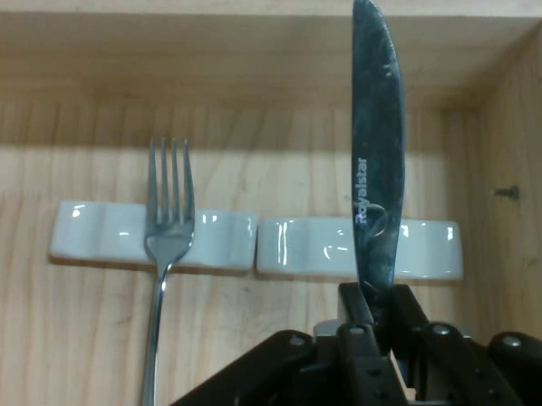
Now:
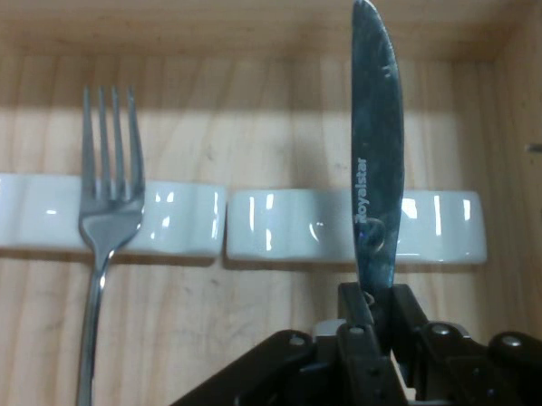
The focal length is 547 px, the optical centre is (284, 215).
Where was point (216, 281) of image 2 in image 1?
[248, 289]
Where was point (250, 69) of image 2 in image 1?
[278, 117]
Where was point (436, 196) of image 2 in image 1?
[425, 224]
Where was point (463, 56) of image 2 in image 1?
[452, 108]
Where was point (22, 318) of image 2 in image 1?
[100, 314]
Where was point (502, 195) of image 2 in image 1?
[479, 224]
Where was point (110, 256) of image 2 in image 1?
[168, 268]
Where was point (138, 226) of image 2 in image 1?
[189, 244]
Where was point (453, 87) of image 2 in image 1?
[443, 133]
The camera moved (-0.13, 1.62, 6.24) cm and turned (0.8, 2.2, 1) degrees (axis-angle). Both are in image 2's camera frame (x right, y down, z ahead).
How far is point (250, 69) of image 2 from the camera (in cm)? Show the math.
Match in image 1: (278, 117)
Lens distortion: small
With the camera's turn undone = (278, 117) rotated by (-0.8, -2.2, -1) degrees = (255, 125)
Disparity in y = 125 - 69 = 56 px
Pixels from centre = 125 - 215 = -90 px
Depth = (focal length * move down - pixels from centre * move ahead) / disparity = (547 * 1.62 - (-90) * 6.24) / 56 = (886.14 - (-561.6)) / 56 = 1447.74 / 56 = 25.9 cm
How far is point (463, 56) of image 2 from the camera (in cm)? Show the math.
Match in image 1: (452, 108)
Lens distortion: small
With the camera's turn undone = (452, 108) rotated by (-0.8, -2.2, -1) degrees = (427, 114)
Disparity in y = 114 - 56 = 58 px
Pixels from centre = 114 - 215 = -101 px
Depth = (focal length * move down - pixels from centre * move ahead) / disparity = (547 * 1.62 - (-101) * 6.24) / 58 = (886.14 - (-630.24)) / 58 = 1516.38 / 58 = 26.1 cm
